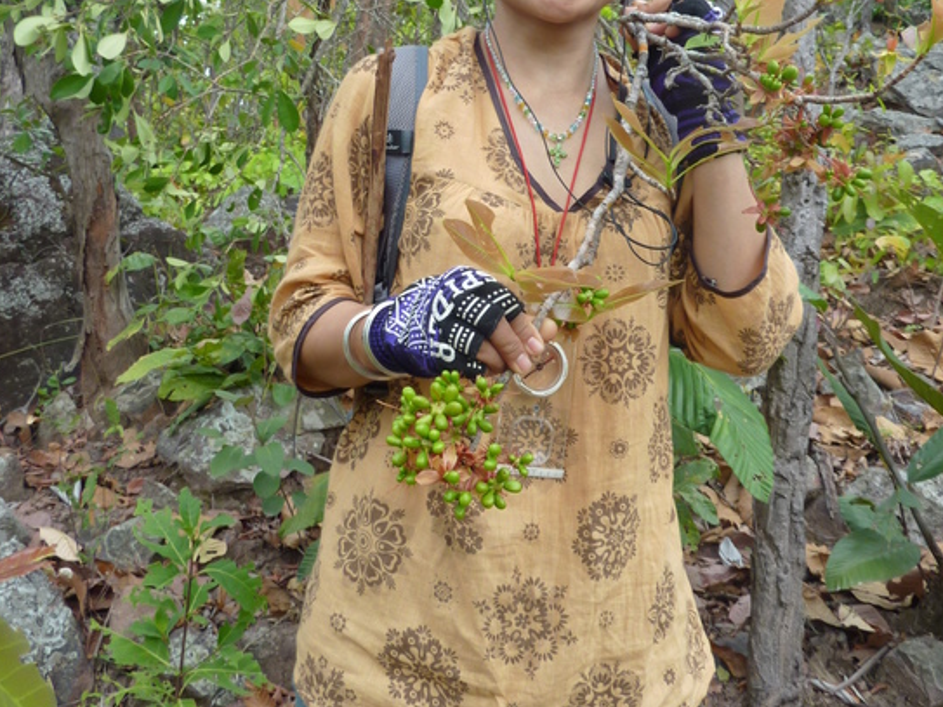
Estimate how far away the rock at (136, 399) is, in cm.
399.8
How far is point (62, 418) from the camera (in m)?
4.105
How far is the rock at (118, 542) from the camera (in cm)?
309.2
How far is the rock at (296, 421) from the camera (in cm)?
334.4
